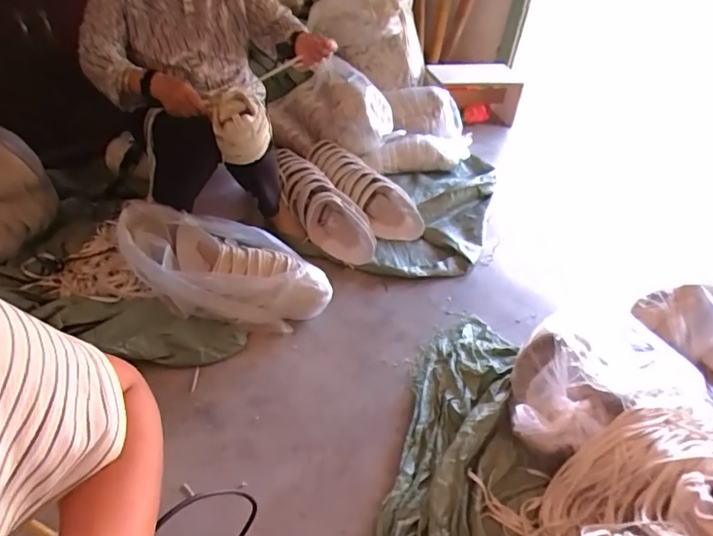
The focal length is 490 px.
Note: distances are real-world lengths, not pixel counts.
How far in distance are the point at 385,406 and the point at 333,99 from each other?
96.4 centimetres

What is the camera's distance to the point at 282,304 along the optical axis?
46.50 inches

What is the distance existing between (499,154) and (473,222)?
59.8 cm

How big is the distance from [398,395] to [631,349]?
52.3 cm

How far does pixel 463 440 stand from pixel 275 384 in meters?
0.423

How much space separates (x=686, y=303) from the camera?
1.185 meters

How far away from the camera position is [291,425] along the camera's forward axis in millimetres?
1045

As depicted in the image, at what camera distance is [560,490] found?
911 mm

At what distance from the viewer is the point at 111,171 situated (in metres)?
1.476

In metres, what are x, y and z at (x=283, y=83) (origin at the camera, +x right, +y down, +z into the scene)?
(-0.253, -0.636, 1.708)

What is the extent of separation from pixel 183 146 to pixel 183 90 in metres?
0.142

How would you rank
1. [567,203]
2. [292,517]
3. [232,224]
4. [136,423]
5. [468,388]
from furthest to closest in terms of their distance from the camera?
1. [567,203]
2. [232,224]
3. [468,388]
4. [292,517]
5. [136,423]

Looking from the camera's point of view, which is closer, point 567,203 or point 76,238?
point 76,238

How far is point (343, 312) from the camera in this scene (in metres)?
1.286

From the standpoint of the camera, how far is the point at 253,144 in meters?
1.087

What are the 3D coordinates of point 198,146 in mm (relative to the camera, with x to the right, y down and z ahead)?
(-360, -276, 1125)

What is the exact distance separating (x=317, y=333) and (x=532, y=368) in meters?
0.505

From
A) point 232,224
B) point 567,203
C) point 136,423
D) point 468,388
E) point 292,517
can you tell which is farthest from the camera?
point 567,203

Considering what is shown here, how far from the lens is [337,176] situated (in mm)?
1513

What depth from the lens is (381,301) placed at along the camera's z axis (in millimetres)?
1334

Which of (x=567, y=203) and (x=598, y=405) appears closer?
(x=598, y=405)

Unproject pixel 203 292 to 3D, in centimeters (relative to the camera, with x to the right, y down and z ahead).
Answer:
(-35.0, 5.7, 113.4)
